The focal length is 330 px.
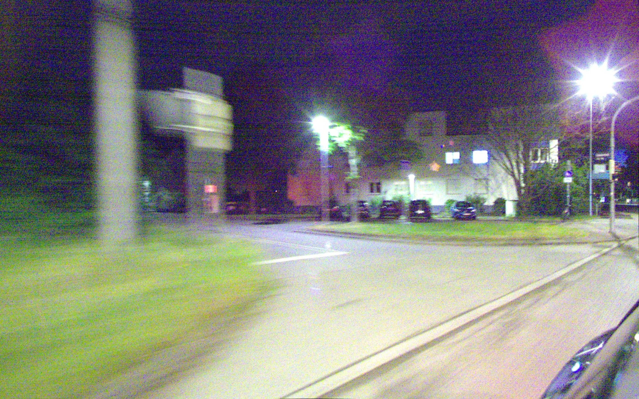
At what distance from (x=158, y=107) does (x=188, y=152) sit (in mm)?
25507

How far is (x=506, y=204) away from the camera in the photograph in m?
32.1

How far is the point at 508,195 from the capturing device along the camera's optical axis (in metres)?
34.2

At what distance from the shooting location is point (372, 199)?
35.5 meters

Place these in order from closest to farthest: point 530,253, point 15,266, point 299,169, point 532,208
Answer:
point 15,266
point 530,253
point 532,208
point 299,169

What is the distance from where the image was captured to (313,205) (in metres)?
37.4

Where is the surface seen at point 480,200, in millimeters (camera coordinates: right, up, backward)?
(16459, -492, -32841)

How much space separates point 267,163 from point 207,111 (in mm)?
27935

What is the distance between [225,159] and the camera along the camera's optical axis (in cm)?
3058

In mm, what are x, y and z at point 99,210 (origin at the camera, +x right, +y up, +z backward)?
(-4955, -327, -7578)

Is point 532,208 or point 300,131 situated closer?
point 532,208

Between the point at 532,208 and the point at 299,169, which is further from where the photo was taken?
the point at 299,169

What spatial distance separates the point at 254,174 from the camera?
1282 inches

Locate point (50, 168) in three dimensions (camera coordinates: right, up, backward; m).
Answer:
(-8.40, 0.84, -10.47)

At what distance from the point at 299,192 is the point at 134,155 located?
26.6 meters

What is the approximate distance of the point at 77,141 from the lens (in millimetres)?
9951

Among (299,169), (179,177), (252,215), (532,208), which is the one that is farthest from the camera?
(179,177)

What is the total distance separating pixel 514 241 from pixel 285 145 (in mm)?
24191

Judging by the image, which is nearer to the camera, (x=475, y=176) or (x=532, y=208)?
(x=532, y=208)

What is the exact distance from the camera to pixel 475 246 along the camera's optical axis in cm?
1145

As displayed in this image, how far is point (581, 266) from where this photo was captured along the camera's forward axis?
746 centimetres

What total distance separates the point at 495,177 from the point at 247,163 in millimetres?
25538

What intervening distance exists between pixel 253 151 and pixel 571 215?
24.8 metres
